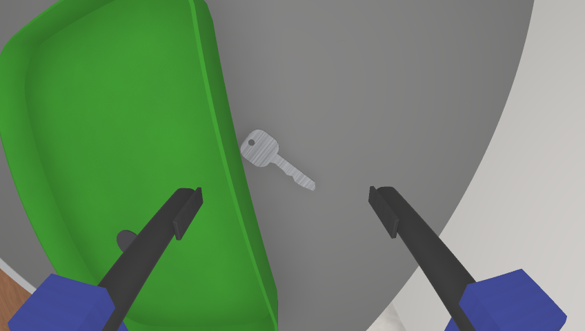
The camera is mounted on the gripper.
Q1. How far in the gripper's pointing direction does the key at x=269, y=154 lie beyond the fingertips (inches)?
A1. Roughly 1.2 inches.

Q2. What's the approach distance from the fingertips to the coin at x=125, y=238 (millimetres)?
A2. Roughly 27 millimetres.

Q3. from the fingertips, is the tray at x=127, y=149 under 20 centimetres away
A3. Yes.

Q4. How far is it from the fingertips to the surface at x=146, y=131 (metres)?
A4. Roughly 0.100 metres.

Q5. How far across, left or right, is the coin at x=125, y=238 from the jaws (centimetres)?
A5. Left: 12.7 centimetres.

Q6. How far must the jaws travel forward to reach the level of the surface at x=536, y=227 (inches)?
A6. Roughly 4.7 inches.

